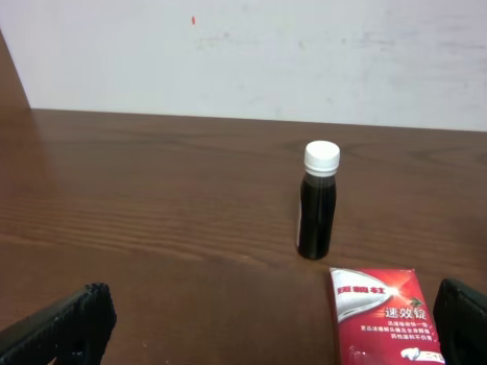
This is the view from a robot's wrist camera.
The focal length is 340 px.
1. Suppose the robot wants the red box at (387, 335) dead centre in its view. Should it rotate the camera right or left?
right
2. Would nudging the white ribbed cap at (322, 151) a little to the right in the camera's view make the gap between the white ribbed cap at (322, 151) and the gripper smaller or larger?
larger
